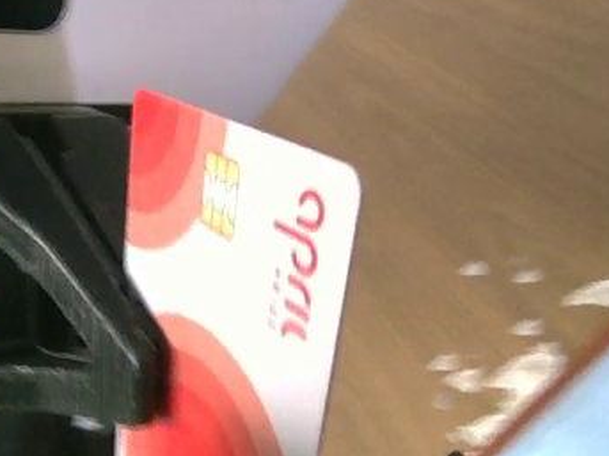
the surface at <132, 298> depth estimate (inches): 5
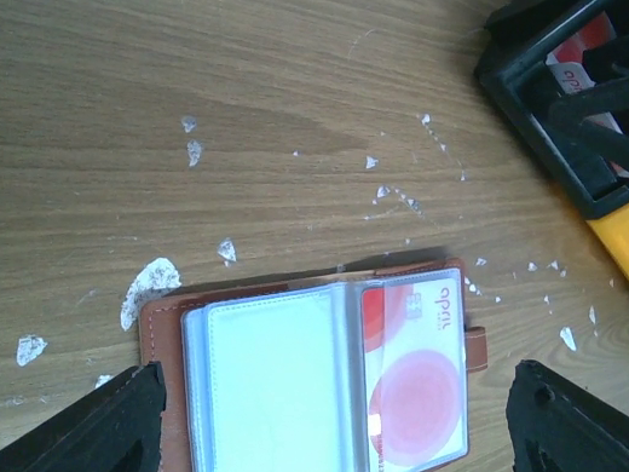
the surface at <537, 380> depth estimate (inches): 3
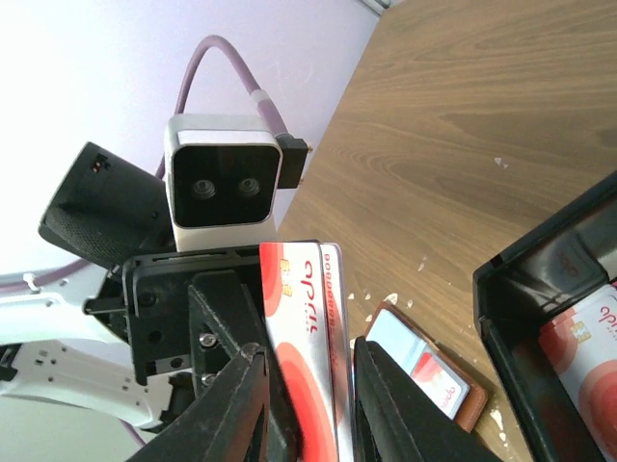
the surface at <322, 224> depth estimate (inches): 24
